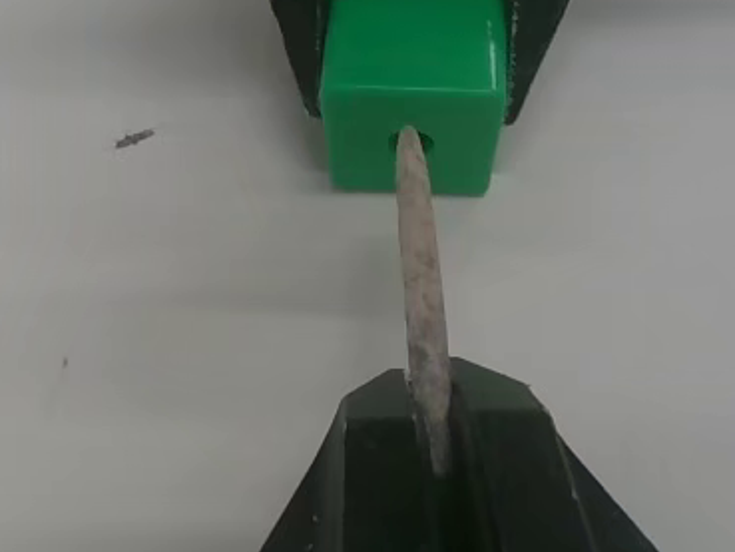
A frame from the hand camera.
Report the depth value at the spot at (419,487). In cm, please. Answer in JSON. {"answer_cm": 6.6}
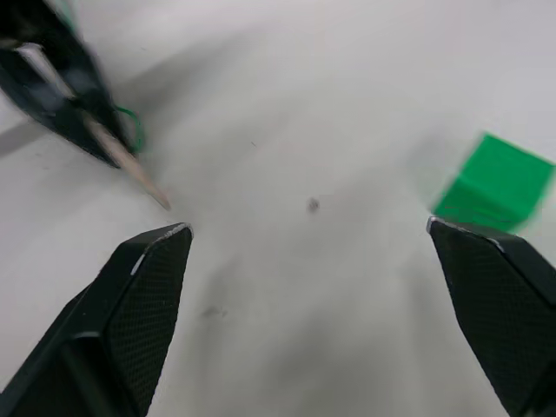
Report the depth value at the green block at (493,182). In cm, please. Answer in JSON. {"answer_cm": 12.4}
